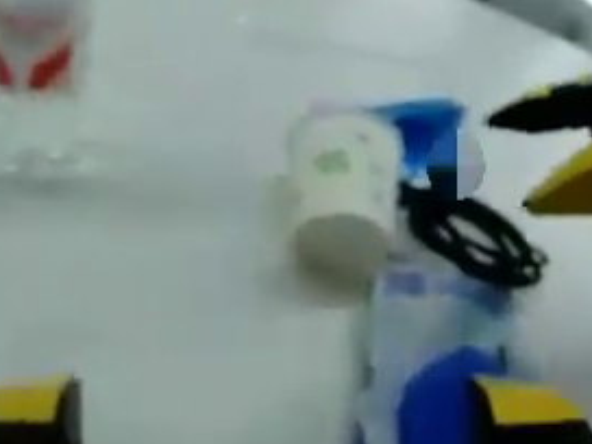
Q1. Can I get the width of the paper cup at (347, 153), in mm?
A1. 57 millimetres

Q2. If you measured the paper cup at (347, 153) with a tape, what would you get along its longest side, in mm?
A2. 98 millimetres

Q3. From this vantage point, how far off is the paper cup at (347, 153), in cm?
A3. 25 centimetres

